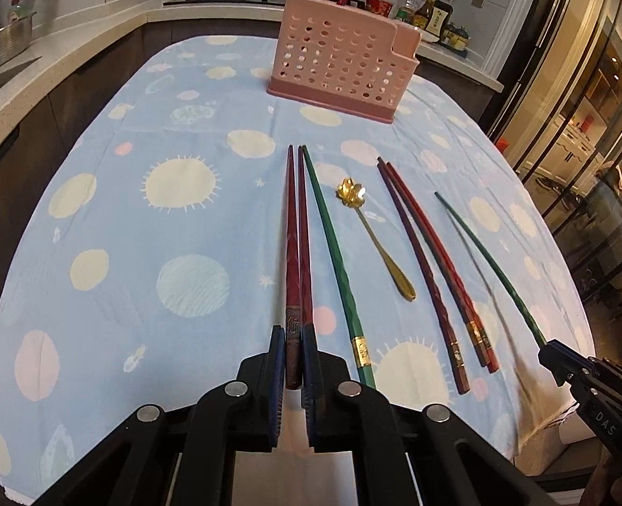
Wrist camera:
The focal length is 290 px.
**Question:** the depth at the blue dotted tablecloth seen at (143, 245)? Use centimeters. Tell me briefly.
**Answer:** Roughly 18.0 cm.

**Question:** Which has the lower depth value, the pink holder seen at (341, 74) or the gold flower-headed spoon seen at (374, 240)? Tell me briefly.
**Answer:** The gold flower-headed spoon is closest.

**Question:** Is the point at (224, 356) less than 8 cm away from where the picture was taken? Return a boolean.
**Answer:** false

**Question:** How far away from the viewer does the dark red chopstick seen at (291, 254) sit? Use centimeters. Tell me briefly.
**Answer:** It's roughly 20.1 cm from the lens.

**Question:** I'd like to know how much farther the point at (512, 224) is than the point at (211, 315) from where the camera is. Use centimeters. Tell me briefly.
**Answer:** My estimate is 15.6 cm.

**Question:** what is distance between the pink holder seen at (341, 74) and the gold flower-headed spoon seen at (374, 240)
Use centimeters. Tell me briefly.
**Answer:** approx 23.6 cm

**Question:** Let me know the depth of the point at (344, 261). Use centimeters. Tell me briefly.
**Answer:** Depth: 21.5 cm.

